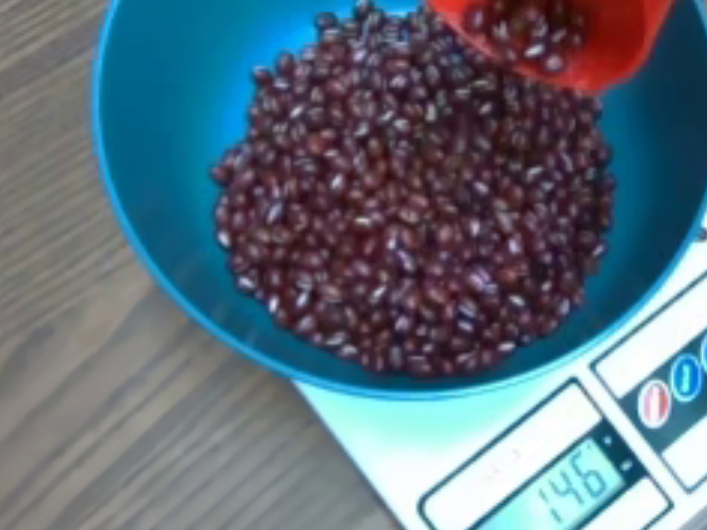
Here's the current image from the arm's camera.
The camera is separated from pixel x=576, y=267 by 298 millimeters.
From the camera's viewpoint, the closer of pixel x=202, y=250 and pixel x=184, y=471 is pixel x=202, y=250.
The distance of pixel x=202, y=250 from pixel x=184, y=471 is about 88 millimeters.
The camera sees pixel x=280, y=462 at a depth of 343 millimeters.
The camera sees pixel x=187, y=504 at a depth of 343 millimeters.
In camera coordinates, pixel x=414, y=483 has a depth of 314 millimeters.
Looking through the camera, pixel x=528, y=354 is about 277 millimeters away.
